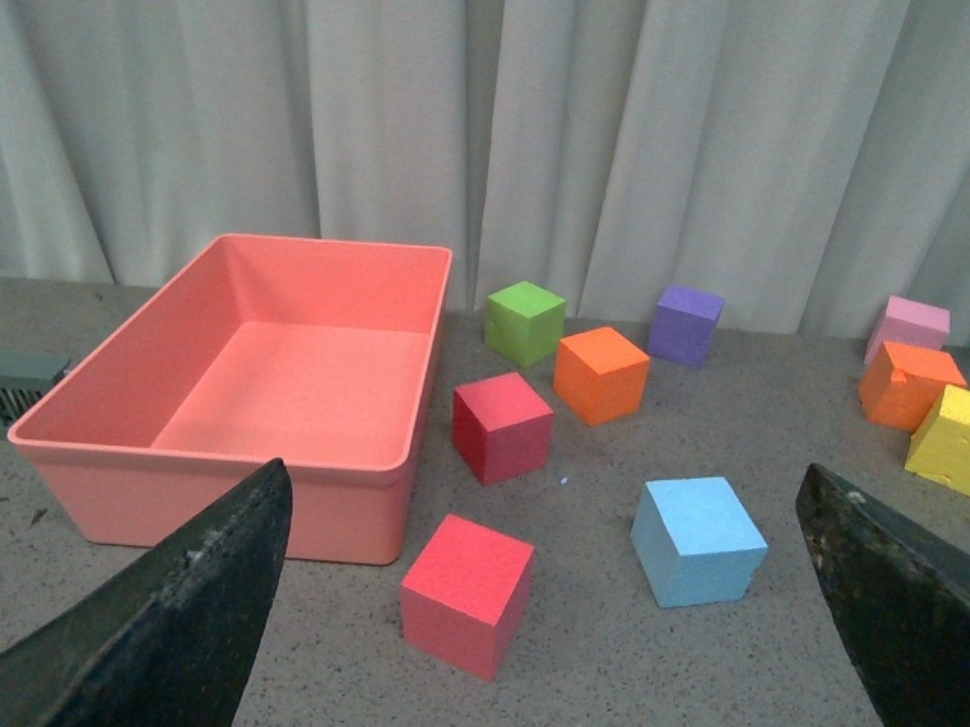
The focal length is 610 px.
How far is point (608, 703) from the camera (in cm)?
35.1
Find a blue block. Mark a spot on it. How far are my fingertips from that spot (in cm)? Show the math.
Where the fingertips would meet: pixel (545, 482), depth ≈ 10.2 cm
Blue block: pixel (699, 544), depth ≈ 37.8 cm
Ahead = object depth − fingertip depth = 37.8 − 10.2 = 27.6 cm
Right of the fingertips ≈ 12.5 cm
Down from the fingertips ≈ 9.0 cm
Distance = √(ahead² + right² + down²) = √(27.6² + 12.5² + 9.0²) = 31.6 cm
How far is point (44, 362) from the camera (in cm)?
58.0
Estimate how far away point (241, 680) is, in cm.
8.5
